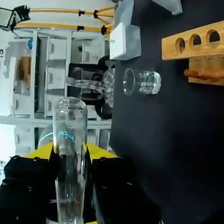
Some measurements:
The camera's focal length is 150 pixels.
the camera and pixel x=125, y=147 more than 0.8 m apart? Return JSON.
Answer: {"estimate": false}
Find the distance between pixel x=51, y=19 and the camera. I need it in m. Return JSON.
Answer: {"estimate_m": 1.84}
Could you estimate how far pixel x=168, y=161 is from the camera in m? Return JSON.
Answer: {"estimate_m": 0.33}
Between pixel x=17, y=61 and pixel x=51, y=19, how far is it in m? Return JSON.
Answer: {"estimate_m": 0.88}
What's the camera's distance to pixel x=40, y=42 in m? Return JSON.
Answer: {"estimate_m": 1.83}
